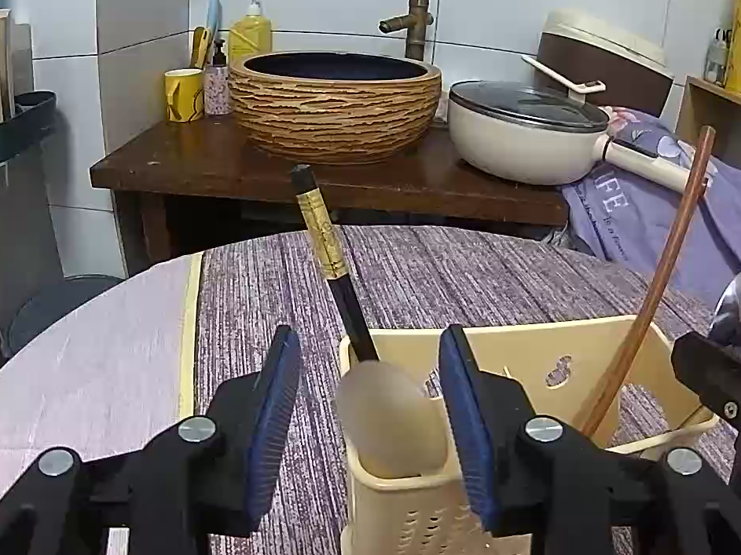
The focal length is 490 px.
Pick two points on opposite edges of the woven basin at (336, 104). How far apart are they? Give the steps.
Physical size ≈ 34.5 cm
Edge pixels: (230, 108), (436, 108)
Size in the image = 436 − 230 = 206 px
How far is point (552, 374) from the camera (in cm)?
20.5
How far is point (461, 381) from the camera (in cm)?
9.5
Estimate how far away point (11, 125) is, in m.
0.572
